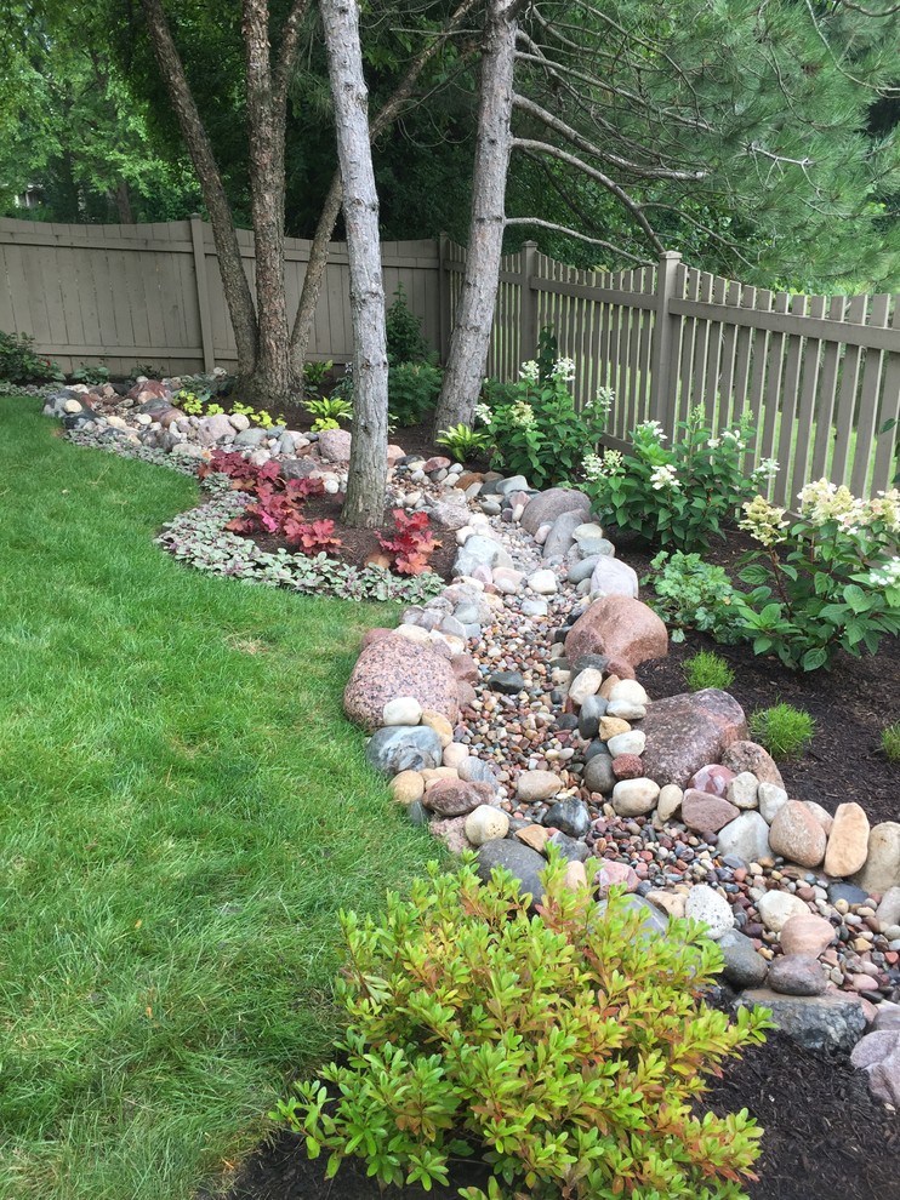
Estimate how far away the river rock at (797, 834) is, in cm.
287.7
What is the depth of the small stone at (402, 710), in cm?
343.6
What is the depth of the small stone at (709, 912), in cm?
272.9
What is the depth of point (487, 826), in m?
2.96
